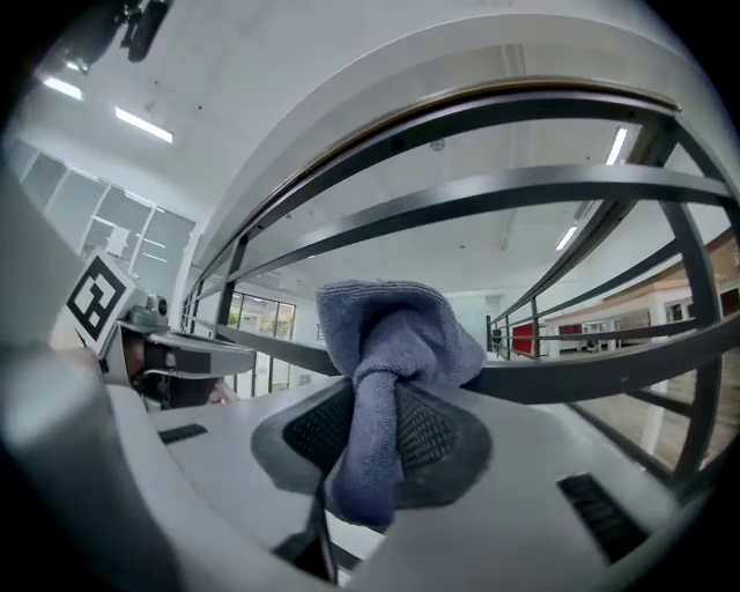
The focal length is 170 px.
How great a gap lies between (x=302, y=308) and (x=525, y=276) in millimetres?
9570

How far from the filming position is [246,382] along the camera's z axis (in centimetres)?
581.5

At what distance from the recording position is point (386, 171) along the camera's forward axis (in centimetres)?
311.9

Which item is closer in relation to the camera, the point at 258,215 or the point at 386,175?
the point at 258,215

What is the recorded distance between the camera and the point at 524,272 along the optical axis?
4.712 metres

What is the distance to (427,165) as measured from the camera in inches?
112.54

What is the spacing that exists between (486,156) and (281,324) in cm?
923.6

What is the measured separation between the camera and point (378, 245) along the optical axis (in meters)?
5.645

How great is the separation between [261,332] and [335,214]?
5.959 meters

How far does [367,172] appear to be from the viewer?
317.2 centimetres

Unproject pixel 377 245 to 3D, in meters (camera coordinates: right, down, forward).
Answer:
(0.205, -1.503, 5.645)

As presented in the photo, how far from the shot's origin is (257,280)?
20.064 ft

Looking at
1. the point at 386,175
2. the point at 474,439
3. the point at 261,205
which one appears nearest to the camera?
the point at 474,439

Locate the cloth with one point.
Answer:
(390, 339)

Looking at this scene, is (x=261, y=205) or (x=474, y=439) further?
(x=261, y=205)

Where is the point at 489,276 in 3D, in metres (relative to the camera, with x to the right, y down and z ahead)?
(4.127, -0.501, 5.420)

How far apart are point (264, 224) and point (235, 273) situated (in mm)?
196

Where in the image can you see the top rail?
(463, 108)

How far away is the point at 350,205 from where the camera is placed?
413.8 cm
